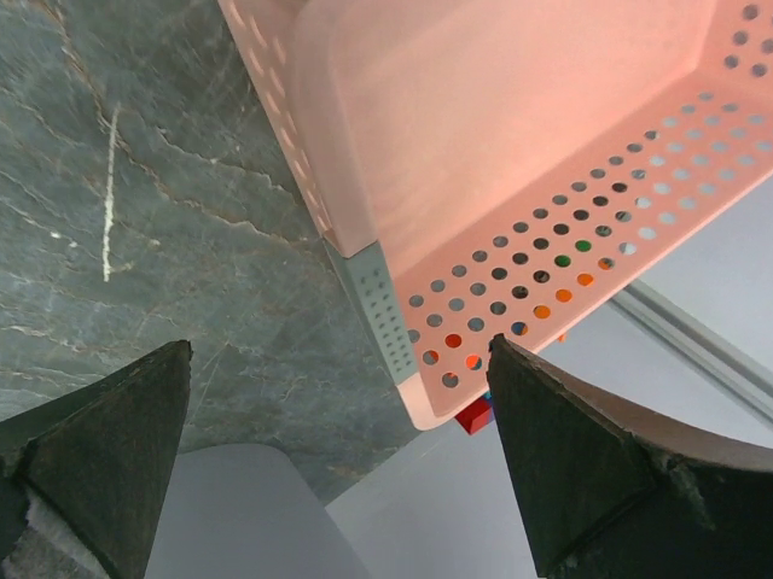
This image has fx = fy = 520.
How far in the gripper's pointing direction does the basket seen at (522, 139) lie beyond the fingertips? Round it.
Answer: 6 in.
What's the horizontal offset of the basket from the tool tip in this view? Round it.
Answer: Right 4 in.
